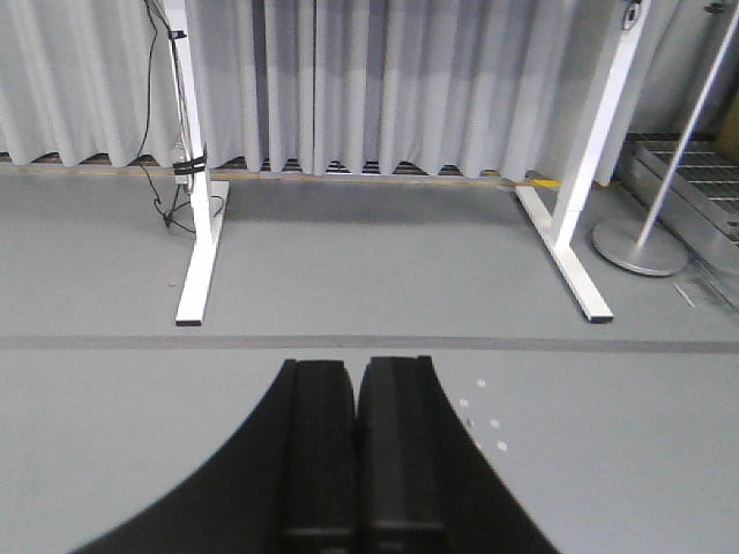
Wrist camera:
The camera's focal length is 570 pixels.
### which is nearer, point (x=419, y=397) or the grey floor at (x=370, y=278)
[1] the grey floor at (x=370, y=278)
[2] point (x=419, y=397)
2

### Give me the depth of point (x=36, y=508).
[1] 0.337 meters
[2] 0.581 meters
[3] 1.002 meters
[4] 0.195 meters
3

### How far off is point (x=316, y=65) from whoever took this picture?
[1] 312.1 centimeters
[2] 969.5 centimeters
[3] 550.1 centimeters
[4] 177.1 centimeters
4

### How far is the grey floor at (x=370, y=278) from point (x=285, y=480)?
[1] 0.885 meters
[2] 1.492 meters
2

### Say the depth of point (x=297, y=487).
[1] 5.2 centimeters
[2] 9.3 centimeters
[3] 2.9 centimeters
2

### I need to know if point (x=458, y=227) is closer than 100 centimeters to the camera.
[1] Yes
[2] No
2

